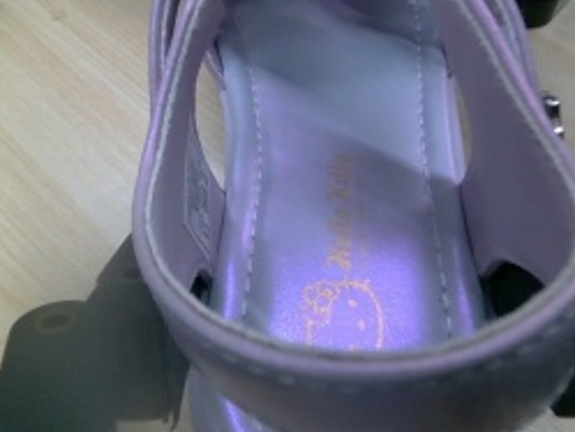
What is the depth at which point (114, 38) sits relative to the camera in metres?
0.179

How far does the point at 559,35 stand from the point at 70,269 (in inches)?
6.91

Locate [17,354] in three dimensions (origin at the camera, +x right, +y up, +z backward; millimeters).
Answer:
(-32, -16, -60)

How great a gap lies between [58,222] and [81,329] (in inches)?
3.27

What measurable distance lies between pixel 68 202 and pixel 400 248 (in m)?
0.098

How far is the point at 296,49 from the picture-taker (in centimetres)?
11.1

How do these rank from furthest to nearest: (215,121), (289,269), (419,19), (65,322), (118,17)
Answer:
1. (118,17)
2. (215,121)
3. (419,19)
4. (289,269)
5. (65,322)

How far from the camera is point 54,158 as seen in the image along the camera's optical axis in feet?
0.494

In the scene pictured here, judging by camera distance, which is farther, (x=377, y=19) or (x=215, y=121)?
(x=215, y=121)

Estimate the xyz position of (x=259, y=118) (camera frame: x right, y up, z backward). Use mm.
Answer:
(-6, 20, -101)

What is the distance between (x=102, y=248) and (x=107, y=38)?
0.286ft

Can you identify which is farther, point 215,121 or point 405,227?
point 215,121

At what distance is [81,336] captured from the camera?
6.4 cm

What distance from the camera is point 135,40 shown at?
0.178 metres

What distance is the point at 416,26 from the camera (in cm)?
11.1

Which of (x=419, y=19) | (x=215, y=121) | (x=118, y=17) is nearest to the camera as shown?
(x=419, y=19)

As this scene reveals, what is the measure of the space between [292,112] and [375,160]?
0.020 m

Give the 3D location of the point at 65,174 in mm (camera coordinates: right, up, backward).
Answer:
(-65, 12, -147)

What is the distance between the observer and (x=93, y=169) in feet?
0.485

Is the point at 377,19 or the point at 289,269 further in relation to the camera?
the point at 377,19

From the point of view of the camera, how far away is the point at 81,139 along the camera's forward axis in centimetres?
15.4

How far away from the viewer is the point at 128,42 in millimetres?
177
